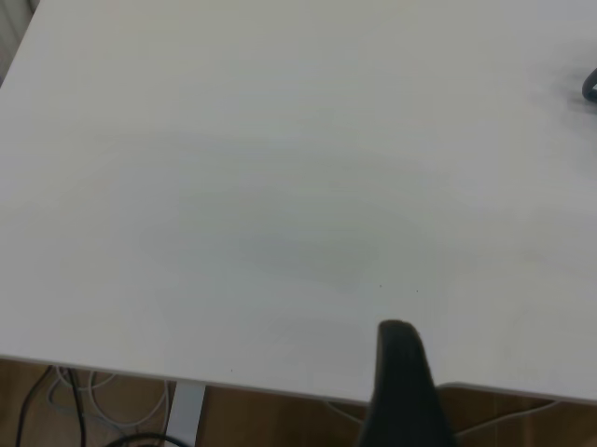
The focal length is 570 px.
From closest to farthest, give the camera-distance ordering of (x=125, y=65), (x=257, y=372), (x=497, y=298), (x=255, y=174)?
1. (x=257, y=372)
2. (x=497, y=298)
3. (x=255, y=174)
4. (x=125, y=65)

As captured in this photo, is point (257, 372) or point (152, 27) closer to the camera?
point (257, 372)

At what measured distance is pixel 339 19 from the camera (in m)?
0.611

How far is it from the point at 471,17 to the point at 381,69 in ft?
0.409

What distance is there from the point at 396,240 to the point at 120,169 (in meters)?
0.257

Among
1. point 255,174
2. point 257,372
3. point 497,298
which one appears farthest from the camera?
point 255,174

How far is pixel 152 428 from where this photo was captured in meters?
1.309

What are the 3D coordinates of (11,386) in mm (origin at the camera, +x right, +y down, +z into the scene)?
(-686, 368, 1349)

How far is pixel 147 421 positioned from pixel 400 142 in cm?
103.4

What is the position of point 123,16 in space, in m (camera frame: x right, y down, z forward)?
(-0.189, -0.224, 0.601)

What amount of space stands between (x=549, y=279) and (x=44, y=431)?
3.980ft

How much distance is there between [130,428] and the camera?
4.292 feet

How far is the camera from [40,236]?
49.1cm

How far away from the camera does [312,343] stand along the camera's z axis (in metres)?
0.458

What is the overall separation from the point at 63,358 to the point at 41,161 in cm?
18.6

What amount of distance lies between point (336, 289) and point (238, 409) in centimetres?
85.8

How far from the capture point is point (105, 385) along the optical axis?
135.1 centimetres

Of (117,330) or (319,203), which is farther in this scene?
(319,203)

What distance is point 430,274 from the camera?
48.7cm

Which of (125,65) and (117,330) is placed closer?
(117,330)

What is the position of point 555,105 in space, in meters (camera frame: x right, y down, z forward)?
(0.248, -0.124, 0.571)

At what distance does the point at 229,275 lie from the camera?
48.1cm

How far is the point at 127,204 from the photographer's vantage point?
1.661 feet
